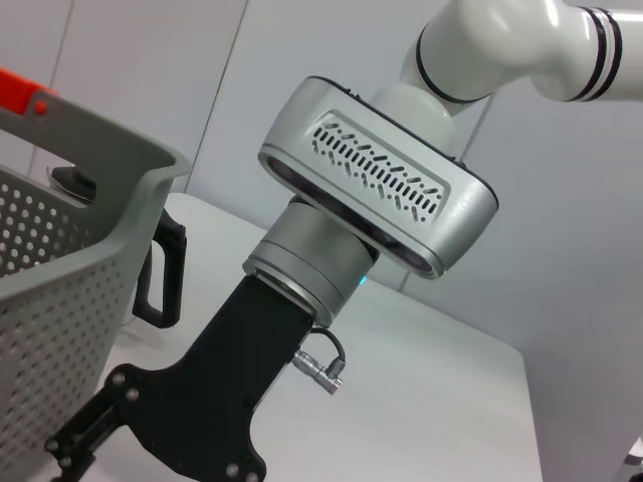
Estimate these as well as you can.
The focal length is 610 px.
What's the camera's distance to the point at (x=557, y=467) (cm)? A rough figure will do.
Answer:
Roughly 94 cm.
Which one is more in the foreground, the point at (x=99, y=308) or the point at (x=590, y=234)?
Answer:
The point at (x=99, y=308).
Length of the straight line joining the point at (x=368, y=47) and the point at (x=590, y=234) (cm)? A rough figure will do.
Answer:
Roughly 41 cm.
quick check: the point at (x=515, y=409) or the point at (x=353, y=66) closer to cam?
Answer:
The point at (x=515, y=409).
is the point at (x=368, y=47) behind the point at (x=121, y=446) depth-wise
Answer yes or no.
Answer:
Yes.
How far does the point at (x=353, y=66) sit from the point at (x=515, y=409) (cm)? A rough figure will do.
Answer:
Roughly 52 cm.
Please estimate how far the point at (x=99, y=308) lies from the point at (x=121, y=446). Report lengths in cm. A rough figure will do.
Answer:
Roughly 12 cm.
